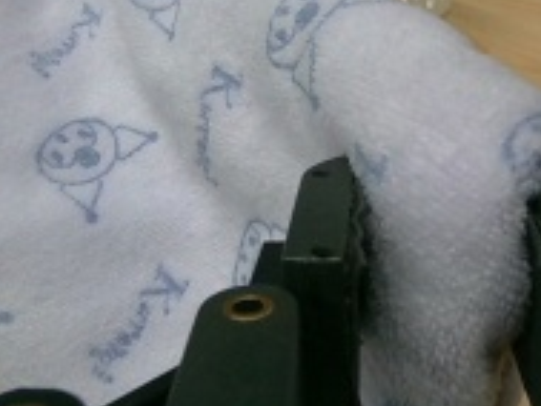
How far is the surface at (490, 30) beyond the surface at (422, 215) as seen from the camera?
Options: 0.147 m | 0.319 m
0.319 m
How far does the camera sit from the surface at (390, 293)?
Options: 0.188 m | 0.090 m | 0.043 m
0.090 m
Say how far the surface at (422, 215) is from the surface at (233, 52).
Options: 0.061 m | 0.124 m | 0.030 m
0.061 m
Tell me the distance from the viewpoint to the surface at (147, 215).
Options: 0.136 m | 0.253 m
0.136 m
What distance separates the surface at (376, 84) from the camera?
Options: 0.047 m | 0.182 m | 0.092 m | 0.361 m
0.092 m
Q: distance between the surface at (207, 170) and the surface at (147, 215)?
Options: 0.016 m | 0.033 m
0.016 m
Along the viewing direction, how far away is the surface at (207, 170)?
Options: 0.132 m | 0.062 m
0.132 m
